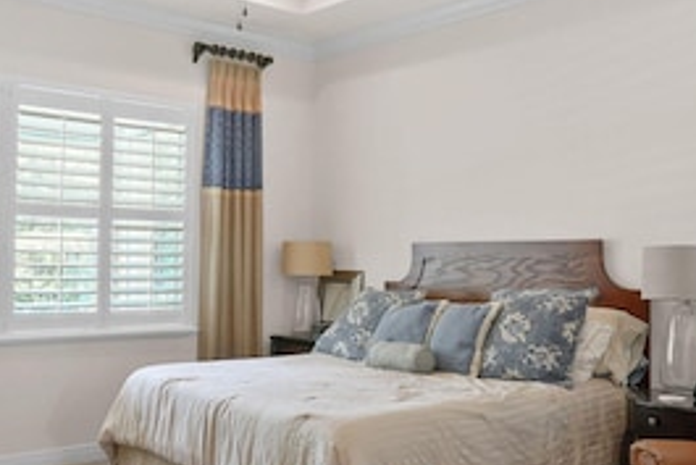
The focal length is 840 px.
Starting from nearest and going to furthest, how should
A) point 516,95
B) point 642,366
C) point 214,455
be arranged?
1. point 214,455
2. point 642,366
3. point 516,95

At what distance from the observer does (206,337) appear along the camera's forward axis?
5510 millimetres

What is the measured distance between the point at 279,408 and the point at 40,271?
233 cm

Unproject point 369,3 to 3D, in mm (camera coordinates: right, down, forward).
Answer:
(125, -1414, 5312)

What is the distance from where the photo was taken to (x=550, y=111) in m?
4.85

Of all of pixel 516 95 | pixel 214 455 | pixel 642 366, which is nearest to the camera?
pixel 214 455

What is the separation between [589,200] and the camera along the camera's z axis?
15.2 feet

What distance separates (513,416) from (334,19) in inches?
124

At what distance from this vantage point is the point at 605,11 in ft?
15.1

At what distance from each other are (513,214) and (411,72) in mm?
1272

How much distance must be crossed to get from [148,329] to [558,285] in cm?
257

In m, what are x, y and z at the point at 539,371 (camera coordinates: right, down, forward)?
(0.90, 0.66, 3.99)

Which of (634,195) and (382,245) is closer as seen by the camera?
(634,195)

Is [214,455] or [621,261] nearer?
[214,455]

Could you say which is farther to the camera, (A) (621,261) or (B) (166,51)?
(B) (166,51)

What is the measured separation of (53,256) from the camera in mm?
5048

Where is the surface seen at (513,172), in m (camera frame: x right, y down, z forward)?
(0.97, -0.35, 5.03)

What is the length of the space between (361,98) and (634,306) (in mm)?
2503

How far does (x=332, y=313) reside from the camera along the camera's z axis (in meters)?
6.09

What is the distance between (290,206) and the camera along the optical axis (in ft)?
20.4

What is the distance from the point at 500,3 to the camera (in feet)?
16.8

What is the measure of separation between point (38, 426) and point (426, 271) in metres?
2.55

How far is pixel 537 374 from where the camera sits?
13.1 feet
